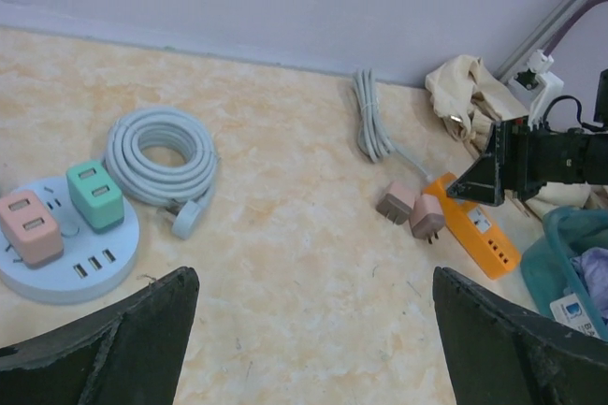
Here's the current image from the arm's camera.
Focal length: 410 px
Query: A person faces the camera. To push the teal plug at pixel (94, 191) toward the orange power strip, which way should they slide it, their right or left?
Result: left
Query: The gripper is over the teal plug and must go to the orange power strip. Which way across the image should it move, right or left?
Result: right
